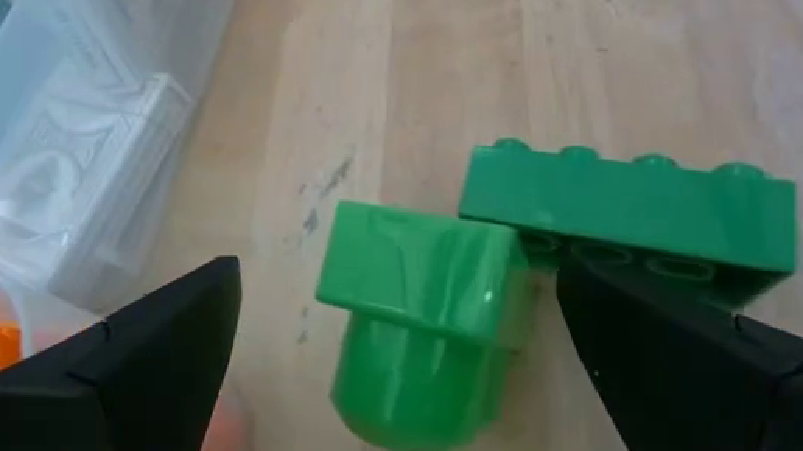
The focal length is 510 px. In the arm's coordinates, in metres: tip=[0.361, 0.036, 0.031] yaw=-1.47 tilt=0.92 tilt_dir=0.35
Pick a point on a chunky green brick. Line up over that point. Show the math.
Chunky green brick: pixel (696, 223)
Spot straight below the gripper: (396, 271)
Gap right in the image ~ 0.060 m
Gap up in the image ~ 0.005 m
Image right, in the arm's axes = (cos(yaw), sin(yaw)) = (cos(-1.47), sin(-1.47)) = (0.101, -0.995)
Image up, in the arm's axes = (-sin(yaw), cos(yaw)) = (0.995, 0.101)
Move = gap right * image right + gap up * image up = 0.060 * (0.101, -0.995) + 0.005 * (0.995, 0.101) = (0.011, -0.059) m
Goal = tip + move = (0.361, 0.036) + (0.011, -0.059) = (0.372, -0.023) m
Distance to move = sqrt(0.011**2 + (-0.059)**2) = 0.060 m
Lined up before moving (within 0.02 m)? 0.060 >= 0.02, so no
